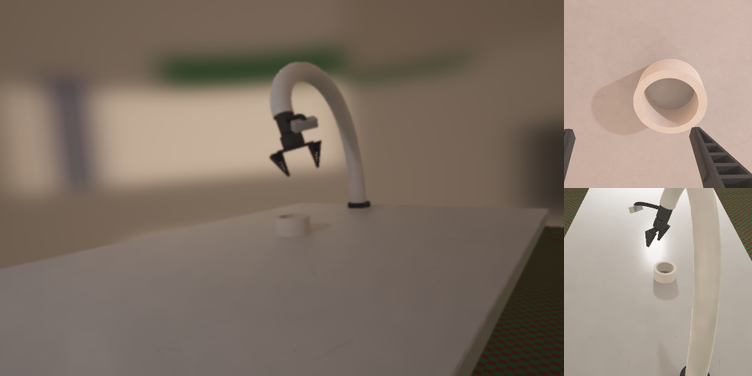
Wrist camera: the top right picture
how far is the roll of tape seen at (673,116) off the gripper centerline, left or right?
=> 6.4 cm right
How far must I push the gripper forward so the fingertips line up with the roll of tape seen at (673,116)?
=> Around 11.5 cm
